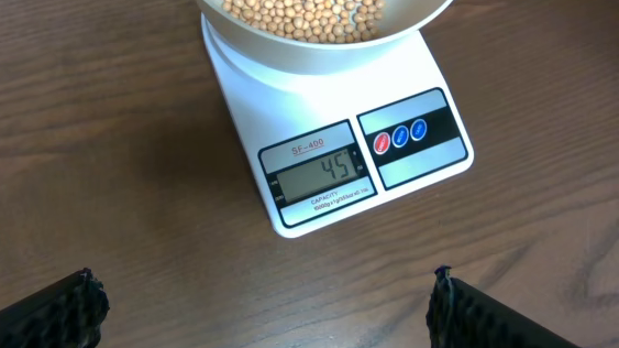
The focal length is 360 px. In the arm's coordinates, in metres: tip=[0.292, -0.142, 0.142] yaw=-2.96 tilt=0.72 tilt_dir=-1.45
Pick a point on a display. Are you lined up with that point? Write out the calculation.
Display: pixel (324, 172)
Spot straight below the gripper: (256, 279)
Gap right in the image ≈ 0.044 m
Gap up in the image ≈ 0.070 m
Image right, in the arm's axes = (cos(yaw), sin(yaw)) = (cos(-2.96), sin(-2.96)) = (-0.984, -0.181)
Image up, in the arm's axes = (-sin(yaw), cos(yaw)) = (0.181, -0.984)
Move = gap right × image right + gap up × image up = 0.044 × (-0.984, -0.181) + 0.070 × (0.181, -0.984) = (-0.031, -0.077) m
Target = tip + move = (0.292, -0.142) + (-0.031, -0.077) = (0.261, -0.219) m
Distance to move = √((-0.031)² + (-0.077)²) = 0.083 m
Lined up (within 0.02 m)? 0.083 ≥ 0.02, so no
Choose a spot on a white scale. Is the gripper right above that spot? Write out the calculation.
White scale: pixel (353, 136)
Spot straight below the gripper: (256, 279)
Gap right in the image ≈ 0.064 m
Gap up in the image ≈ 0.095 m
Image right, in the arm's axes = (cos(yaw), sin(yaw)) = (cos(-2.96), sin(-2.96)) = (-0.984, -0.181)
Image up, in the arm's axes = (-sin(yaw), cos(yaw)) = (0.181, -0.984)
Move = gap right × image right + gap up × image up = 0.064 × (-0.984, -0.181) + 0.095 × (0.181, -0.984) = (-0.046, -0.105) m
Target = tip + move = (0.292, -0.142) + (-0.046, -0.105) = (0.246, -0.247) m
Distance to move = √((-0.046)² + (-0.105)²) = 0.115 m
Lined up (within 0.02 m)? 0.115 ≥ 0.02, so no
